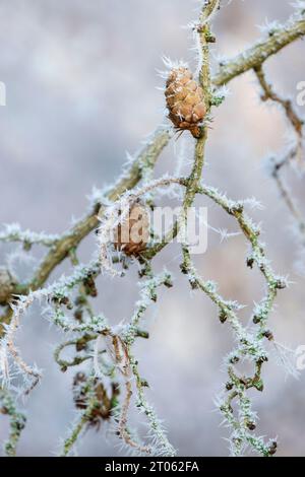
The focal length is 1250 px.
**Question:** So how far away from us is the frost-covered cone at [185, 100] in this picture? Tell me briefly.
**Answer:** From the lens, the frost-covered cone at [185, 100] is about 551 mm away.

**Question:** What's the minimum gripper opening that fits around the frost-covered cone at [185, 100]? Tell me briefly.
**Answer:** The frost-covered cone at [185, 100] has a width of 17 mm.

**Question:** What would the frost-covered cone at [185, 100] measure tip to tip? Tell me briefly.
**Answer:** Measured end to end, the frost-covered cone at [185, 100] is approximately 32 mm.

